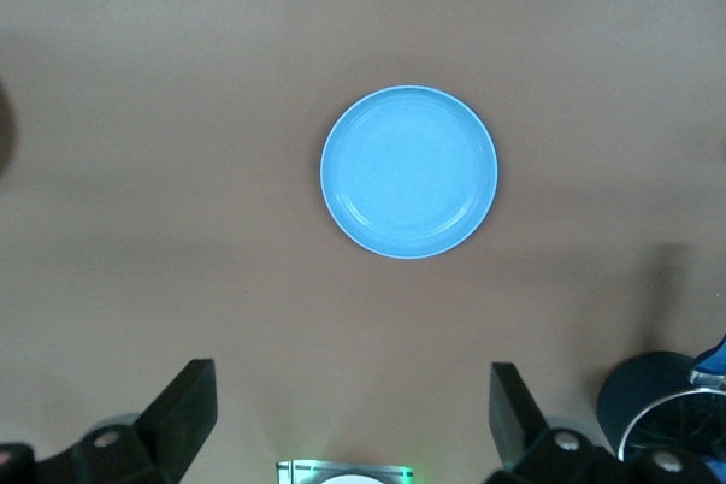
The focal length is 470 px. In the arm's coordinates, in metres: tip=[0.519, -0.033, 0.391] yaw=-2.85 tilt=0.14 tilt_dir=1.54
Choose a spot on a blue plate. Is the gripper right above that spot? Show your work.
Blue plate: at (407, 159)
Spot straight below the gripper: (390, 173)
Gap right in the picture: about 0.020 m
Gap up in the picture: about 0.016 m
Picture right, in the arm's axes = (cos(yaw), sin(yaw)) = (cos(-2.85), sin(-2.85)) = (-0.958, -0.287)
Picture up, in the arm's axes = (-sin(yaw), cos(yaw)) = (0.287, -0.958)
Move = gap right * picture right + gap up * picture up = 0.020 * (-0.958, -0.287) + 0.016 * (0.287, -0.958) = (-0.015, -0.021) m
Goal = tip + move = (0.519, -0.033) + (-0.015, -0.021) = (0.504, -0.054) m
Length of the move = sqrt((-0.015)^2 + (-0.021)^2) = 0.026 m
Lined up (within 0.02 m)? 0.026 >= 0.02, so no
